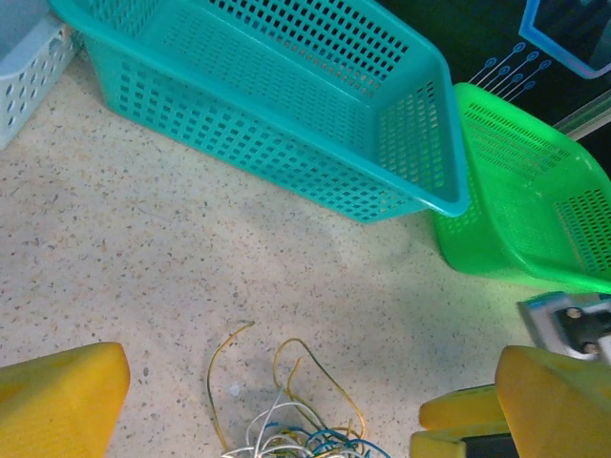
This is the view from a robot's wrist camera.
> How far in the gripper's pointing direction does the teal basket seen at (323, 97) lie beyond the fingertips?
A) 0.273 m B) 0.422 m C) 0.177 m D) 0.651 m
B)
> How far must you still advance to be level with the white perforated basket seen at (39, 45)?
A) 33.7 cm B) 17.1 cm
B)
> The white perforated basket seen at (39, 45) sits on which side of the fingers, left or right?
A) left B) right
A)
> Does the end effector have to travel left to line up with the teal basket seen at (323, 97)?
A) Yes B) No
B)
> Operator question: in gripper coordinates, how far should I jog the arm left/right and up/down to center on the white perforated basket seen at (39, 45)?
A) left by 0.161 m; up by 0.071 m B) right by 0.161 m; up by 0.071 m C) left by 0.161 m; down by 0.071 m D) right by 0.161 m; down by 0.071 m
A)
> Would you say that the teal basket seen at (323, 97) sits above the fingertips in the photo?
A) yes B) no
A)
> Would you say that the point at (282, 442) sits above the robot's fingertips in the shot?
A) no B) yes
A)
